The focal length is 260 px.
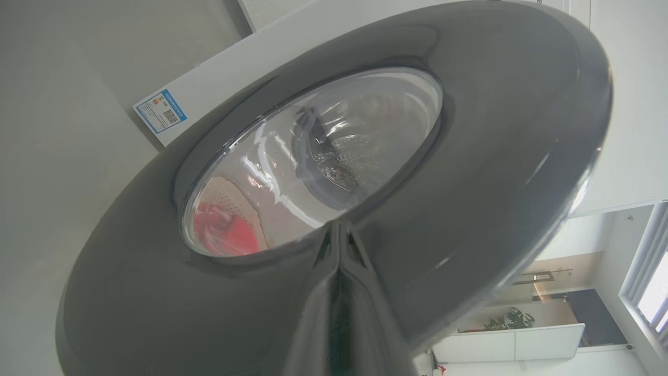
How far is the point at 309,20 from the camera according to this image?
1.203 feet

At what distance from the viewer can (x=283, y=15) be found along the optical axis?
38.5cm
